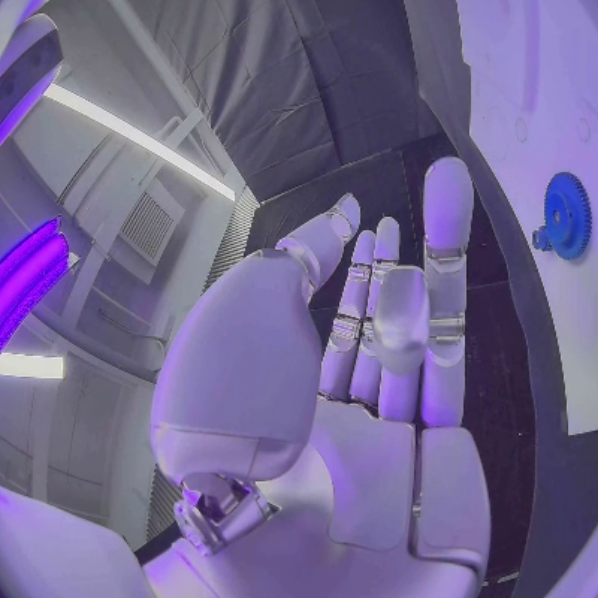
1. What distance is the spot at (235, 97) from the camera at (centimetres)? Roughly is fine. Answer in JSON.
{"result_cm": 93}
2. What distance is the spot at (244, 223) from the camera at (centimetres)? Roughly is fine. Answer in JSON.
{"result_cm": 145}
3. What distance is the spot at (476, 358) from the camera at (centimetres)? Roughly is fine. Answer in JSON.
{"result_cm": 47}
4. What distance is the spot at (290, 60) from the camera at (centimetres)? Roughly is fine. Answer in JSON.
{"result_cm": 74}
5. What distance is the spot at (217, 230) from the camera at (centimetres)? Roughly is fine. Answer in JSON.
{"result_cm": 189}
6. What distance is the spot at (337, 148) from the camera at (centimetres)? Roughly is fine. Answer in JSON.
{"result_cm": 104}
